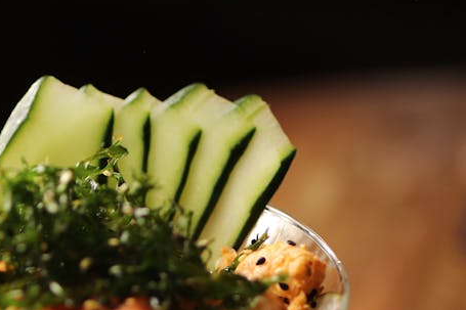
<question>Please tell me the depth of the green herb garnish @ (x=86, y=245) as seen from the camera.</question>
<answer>42.7 centimetres</answer>
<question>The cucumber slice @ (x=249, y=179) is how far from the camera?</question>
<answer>44.6 centimetres</answer>
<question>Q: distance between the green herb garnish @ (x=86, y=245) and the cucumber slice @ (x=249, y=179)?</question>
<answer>4.5 centimetres</answer>
